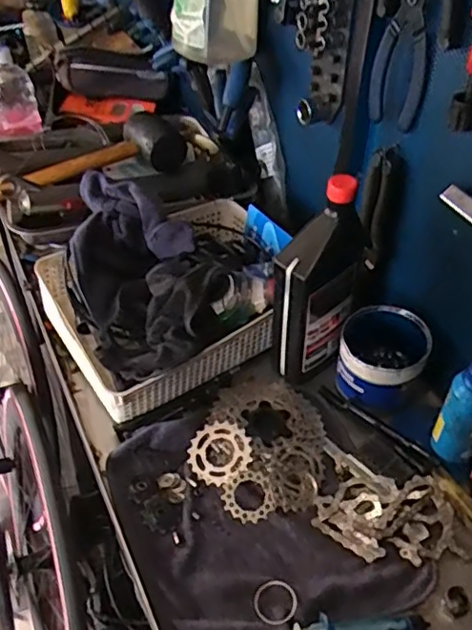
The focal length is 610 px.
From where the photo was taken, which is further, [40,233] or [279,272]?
[40,233]

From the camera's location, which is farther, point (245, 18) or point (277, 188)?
point (277, 188)

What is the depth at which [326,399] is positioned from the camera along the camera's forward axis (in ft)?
2.477

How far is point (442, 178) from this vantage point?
637 millimetres

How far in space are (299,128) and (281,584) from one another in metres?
0.582

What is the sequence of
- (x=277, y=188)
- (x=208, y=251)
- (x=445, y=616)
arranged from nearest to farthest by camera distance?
(x=445, y=616), (x=208, y=251), (x=277, y=188)

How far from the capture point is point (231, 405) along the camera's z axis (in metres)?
0.724

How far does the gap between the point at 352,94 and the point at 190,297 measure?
1.024ft

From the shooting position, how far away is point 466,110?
570 mm

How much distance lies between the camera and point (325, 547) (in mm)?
621

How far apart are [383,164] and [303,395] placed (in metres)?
0.291

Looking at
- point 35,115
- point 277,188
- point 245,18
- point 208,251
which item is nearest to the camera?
point 245,18

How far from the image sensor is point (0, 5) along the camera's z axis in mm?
1515

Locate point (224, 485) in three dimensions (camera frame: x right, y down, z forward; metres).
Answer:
(-0.013, 0.187, 0.661)

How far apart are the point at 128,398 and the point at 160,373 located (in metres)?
0.046

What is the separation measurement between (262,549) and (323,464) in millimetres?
125

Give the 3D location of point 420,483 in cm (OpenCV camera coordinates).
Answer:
(19.4, 17.7, 63.6)

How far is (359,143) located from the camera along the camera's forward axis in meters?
0.751

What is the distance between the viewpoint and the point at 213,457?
68.3 centimetres

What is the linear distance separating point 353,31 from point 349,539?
558mm

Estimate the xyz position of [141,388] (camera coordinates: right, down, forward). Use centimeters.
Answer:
(-10.6, 8.3, 67.4)

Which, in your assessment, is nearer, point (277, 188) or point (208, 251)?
point (208, 251)

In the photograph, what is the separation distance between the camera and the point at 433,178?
65.8 centimetres
